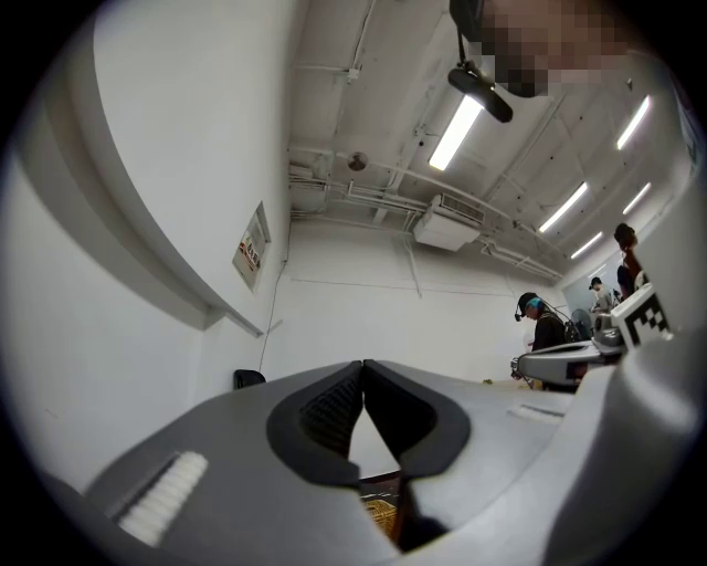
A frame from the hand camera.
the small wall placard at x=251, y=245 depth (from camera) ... 106.3 cm
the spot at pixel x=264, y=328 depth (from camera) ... 132.9 cm
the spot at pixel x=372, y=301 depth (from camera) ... 186.5 cm
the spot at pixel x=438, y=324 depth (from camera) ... 188.9 cm
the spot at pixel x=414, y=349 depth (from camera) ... 166.4 cm
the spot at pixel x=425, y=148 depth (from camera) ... 163.5 cm
